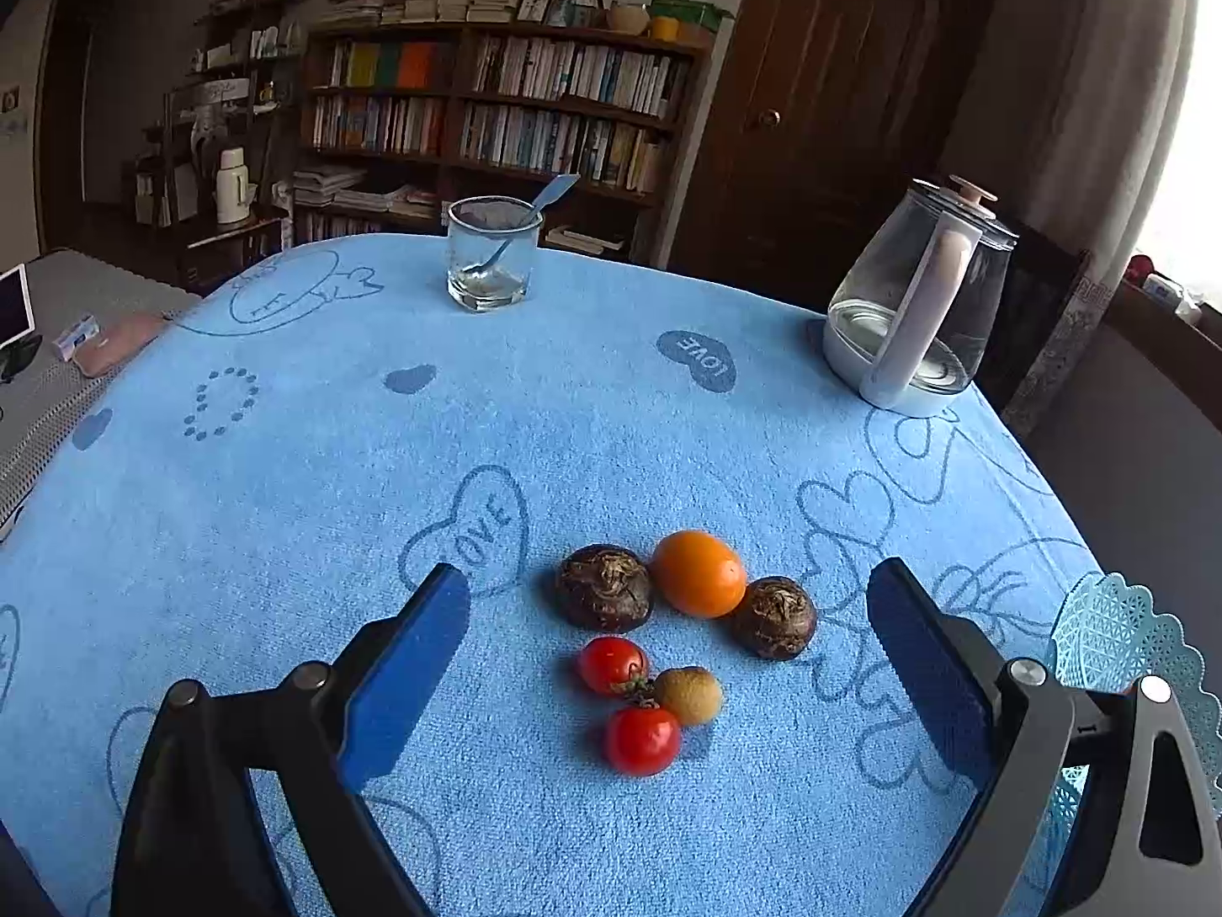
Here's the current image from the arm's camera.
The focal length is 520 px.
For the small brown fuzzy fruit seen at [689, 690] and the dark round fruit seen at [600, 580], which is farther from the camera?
Farther: the dark round fruit
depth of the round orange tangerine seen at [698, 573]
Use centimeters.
Around 21.2 centimeters.
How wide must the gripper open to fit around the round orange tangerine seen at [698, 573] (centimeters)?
4.3 centimeters wide.
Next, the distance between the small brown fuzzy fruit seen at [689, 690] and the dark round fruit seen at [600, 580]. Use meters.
Straight line: 0.058 meters.
